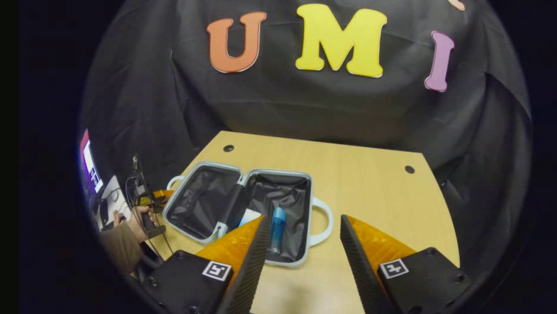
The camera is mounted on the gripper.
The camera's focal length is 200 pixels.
Depth to the wooden table @ (375, 192), please. [cm]
roughly 60.5 cm

Could you estimate how far the spot at (266, 12) is from the camera? [cm]
roughly 58.3 cm

From the camera's point of view, which is nearer: the spot at (286, 205) or the blue skin care bottle @ (277, 229)?
the blue skin care bottle @ (277, 229)

What depth does the camera see the spot at (364, 159) at? [cm]
roughly 76.0 cm

Measure the straight-line distance from the wooden table @ (375, 192) to the pale blue suitcase @ (200, 204). [cm]
roughly 60.3 cm

Is the spot at (372, 191) less than 40 cm from the camera? Return a boolean.
false

